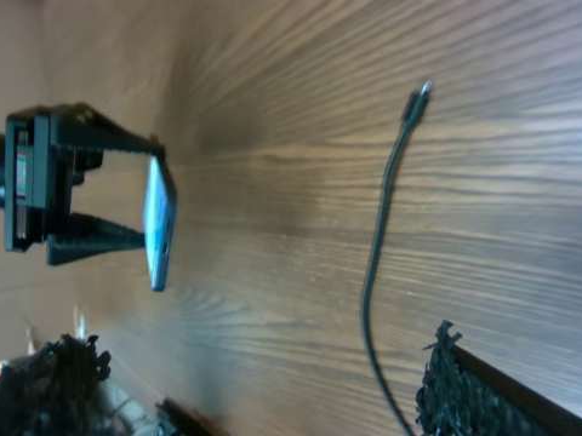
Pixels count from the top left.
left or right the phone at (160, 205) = left
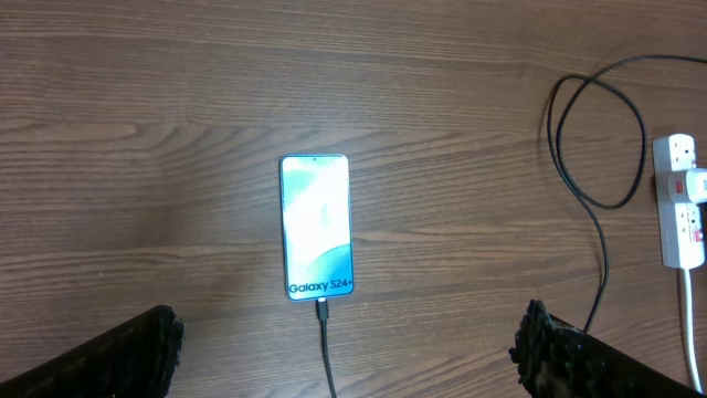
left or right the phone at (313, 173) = left
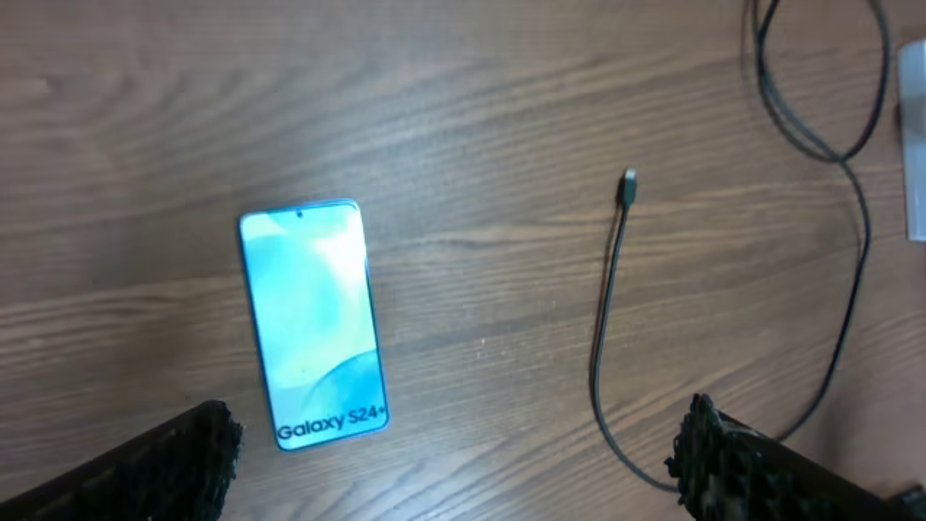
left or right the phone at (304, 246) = left
